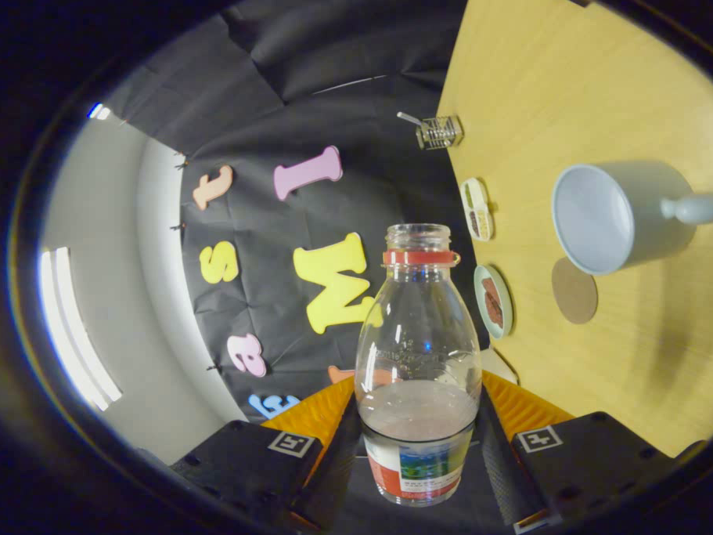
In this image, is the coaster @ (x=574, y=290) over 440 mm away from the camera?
no
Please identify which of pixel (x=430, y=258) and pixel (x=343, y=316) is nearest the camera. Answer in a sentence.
I'd say pixel (x=430, y=258).
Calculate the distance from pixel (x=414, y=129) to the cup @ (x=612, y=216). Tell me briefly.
Approximately 851 mm.
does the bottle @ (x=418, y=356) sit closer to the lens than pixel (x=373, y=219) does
yes
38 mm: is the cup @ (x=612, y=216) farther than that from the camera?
yes
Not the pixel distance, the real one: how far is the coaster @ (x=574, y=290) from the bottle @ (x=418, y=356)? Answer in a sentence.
It comes to 301 mm.
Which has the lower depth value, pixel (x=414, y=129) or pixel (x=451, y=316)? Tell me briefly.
Should be pixel (x=451, y=316).
